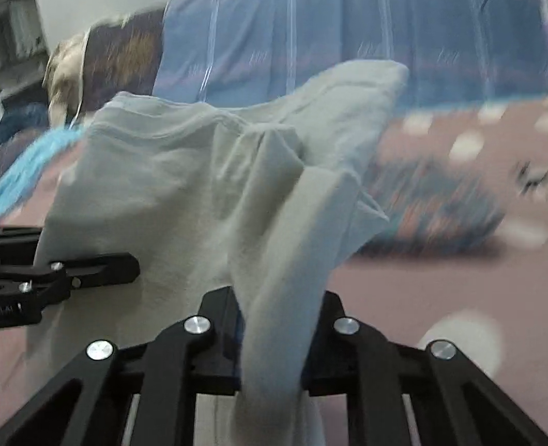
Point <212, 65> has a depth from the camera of 0.97m.
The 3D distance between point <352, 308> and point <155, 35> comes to 1.25m.
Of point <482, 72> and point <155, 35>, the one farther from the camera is point <155, 35>.
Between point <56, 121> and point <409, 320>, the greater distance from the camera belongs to point <56, 121>.
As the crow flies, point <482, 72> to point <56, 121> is 1.63m.
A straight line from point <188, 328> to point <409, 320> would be 0.21m long.
